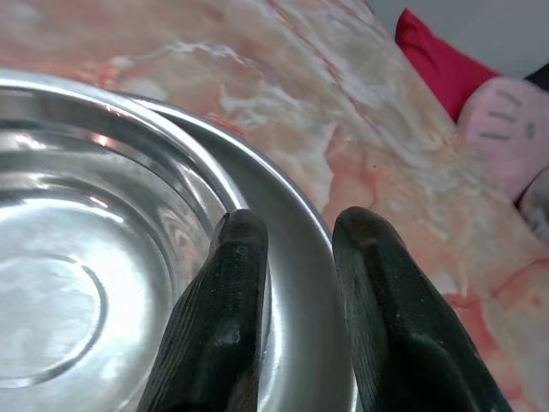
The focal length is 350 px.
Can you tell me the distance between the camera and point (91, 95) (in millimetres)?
129

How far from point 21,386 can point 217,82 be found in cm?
22.2

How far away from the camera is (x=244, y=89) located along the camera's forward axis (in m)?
0.279

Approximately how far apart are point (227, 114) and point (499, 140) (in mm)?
829

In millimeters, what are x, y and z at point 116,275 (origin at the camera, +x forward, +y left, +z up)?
(142, 65, -29)

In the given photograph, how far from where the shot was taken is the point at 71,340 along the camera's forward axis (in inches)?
4.78

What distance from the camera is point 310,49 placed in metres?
0.382

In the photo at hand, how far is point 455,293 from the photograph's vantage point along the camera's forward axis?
0.809 ft

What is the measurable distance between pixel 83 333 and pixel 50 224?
0.046 m

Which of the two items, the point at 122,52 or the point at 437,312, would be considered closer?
the point at 437,312

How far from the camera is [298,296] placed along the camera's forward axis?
16.3 centimetres

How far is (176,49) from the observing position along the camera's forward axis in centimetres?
27.0

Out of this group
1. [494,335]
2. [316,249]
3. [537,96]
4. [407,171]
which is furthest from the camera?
[537,96]

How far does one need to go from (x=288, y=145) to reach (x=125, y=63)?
0.125 metres

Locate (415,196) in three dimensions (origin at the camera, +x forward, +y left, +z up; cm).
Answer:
(29.8, -11.9, 0.8)

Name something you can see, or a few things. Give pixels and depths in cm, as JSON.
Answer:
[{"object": "small steel bowl", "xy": [69, 258], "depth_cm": 13.8}]

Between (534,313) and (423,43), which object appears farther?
(423,43)

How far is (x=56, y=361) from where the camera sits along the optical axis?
0.117 m
